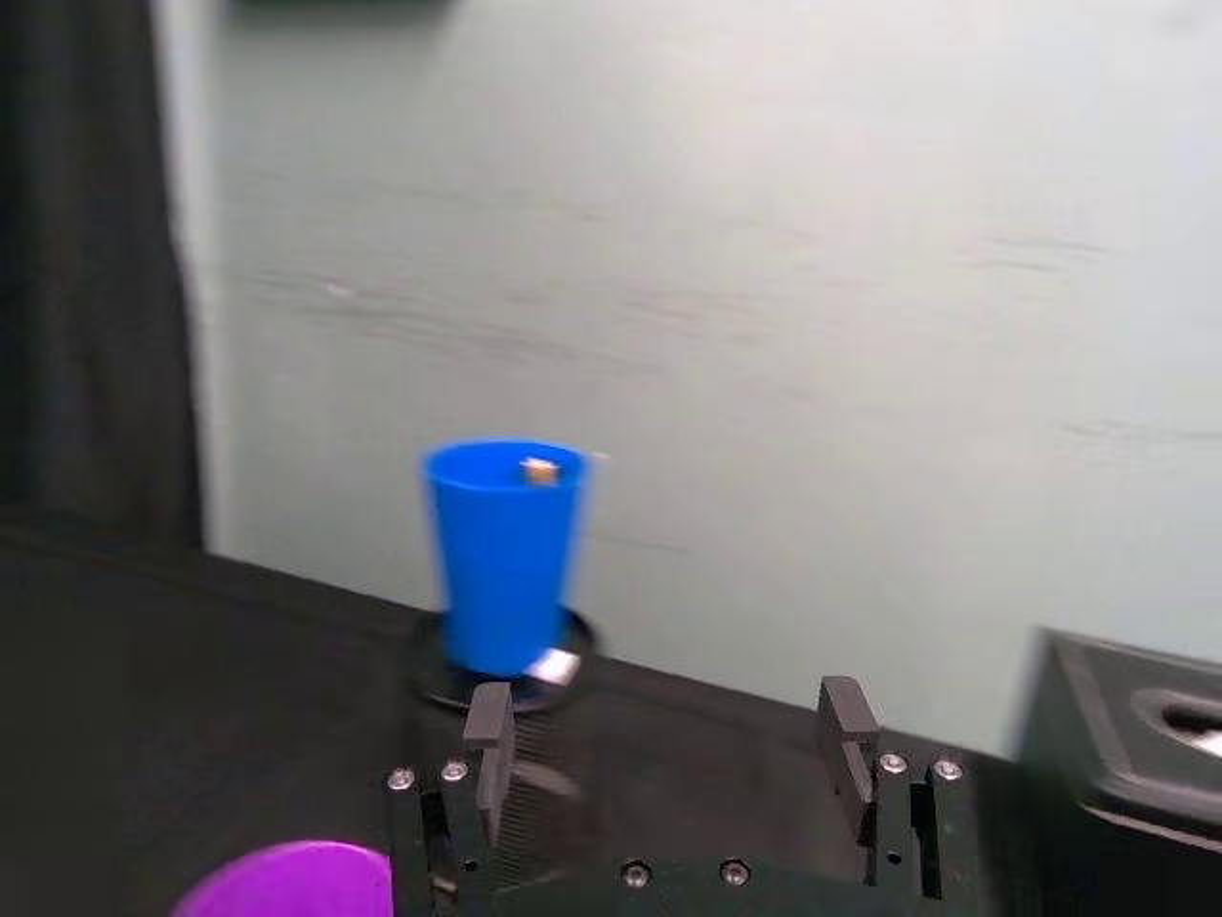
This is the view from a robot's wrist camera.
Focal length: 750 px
Is the blue cup more than 10 cm wide, edge to edge?
Answer:
no
What's the span of the blue cup along its longest direction? (in centimeters) Leave out the unit.
Answer:
9.6
